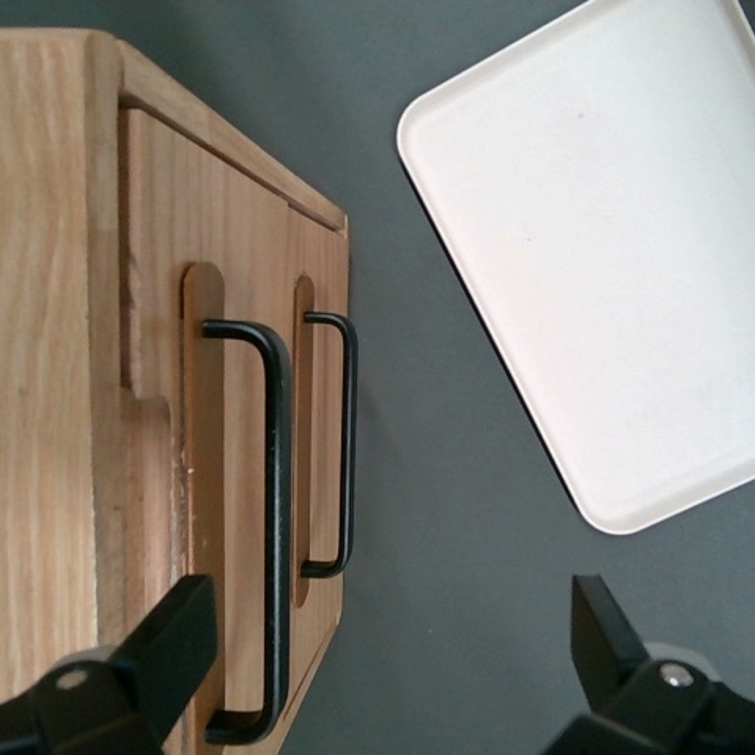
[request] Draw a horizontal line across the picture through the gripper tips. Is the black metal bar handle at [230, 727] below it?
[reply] yes
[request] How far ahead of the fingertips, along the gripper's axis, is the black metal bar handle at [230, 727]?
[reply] roughly 7.5 cm
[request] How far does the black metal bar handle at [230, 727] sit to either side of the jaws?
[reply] left by 6.9 cm
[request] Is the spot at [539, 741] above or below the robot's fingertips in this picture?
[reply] below
